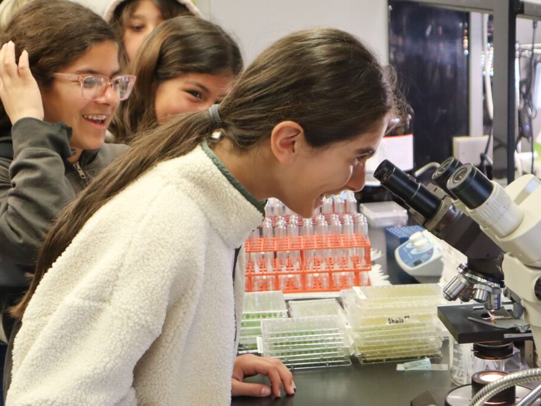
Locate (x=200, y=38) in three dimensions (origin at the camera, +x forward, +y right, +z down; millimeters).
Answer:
(1933, -200, -468)

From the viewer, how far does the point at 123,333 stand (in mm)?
875

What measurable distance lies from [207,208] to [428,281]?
1304 mm

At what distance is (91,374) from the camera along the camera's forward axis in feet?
2.84

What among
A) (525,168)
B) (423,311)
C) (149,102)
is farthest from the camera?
(525,168)

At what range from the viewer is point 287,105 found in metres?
1.02

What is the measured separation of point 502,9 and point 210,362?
4.01 ft

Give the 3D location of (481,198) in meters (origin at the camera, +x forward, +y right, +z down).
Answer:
(0.97, 0.30, -0.01)

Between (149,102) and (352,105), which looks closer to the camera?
(352,105)

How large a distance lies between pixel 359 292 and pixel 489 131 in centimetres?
216

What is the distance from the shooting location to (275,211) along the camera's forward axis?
2.45m

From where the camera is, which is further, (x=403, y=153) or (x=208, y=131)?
(x=403, y=153)

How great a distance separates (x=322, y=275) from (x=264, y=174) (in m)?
1.13

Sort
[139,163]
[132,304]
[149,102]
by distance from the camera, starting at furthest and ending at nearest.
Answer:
[149,102] → [139,163] → [132,304]

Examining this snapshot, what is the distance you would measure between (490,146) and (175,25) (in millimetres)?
2049

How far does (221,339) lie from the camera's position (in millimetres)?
1001

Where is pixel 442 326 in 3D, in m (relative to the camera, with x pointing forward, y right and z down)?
(1.60, 0.40, 0.29)

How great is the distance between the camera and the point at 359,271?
2124 mm

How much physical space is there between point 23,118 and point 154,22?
40.7 inches

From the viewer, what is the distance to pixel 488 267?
1.17 m

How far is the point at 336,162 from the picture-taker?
1.06 m

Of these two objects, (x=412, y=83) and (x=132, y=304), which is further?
(x=412, y=83)

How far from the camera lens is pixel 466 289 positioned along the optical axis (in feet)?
3.95
